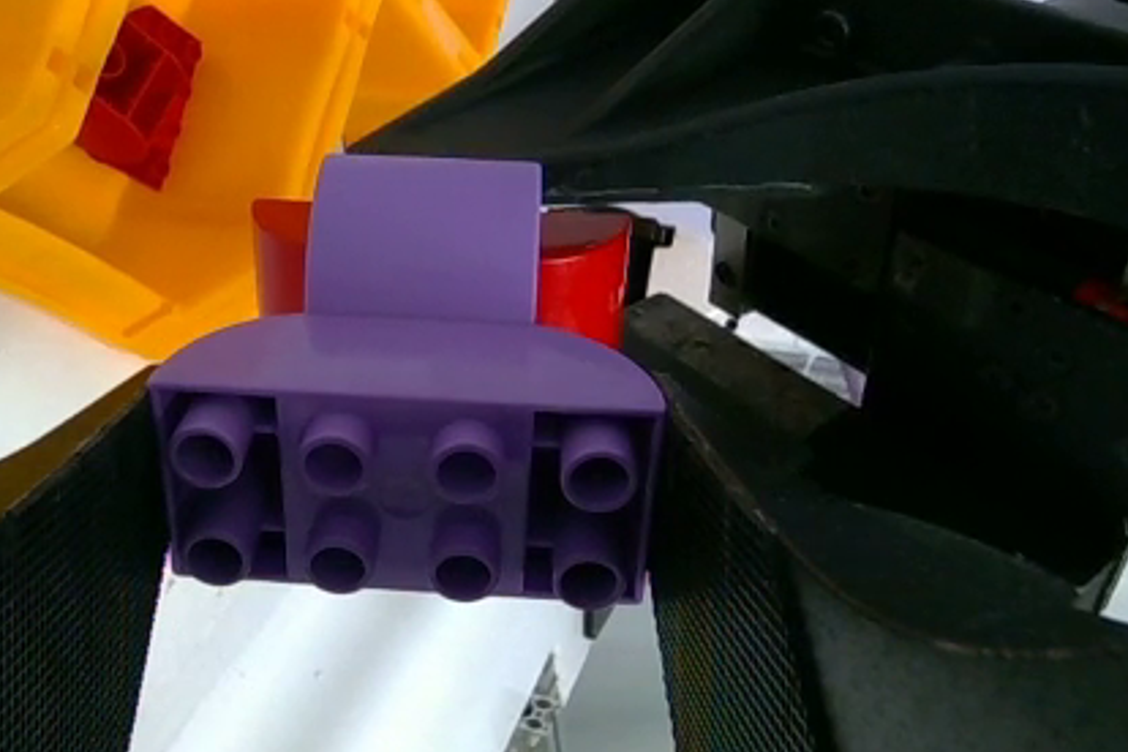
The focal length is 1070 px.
Approaching the red lego at (x=132, y=126) to sweep it over to the purple studded rectangular brick at (x=470, y=461): come at it from the right or left, in camera terms?
(1) right
(2) left
Answer:
(2)
Suppose the robot wants the red lego at (x=132, y=126) to leave its view as fast as possible. Should it rotate the camera right or left?
(1) left
(2) right
Answer:
(2)
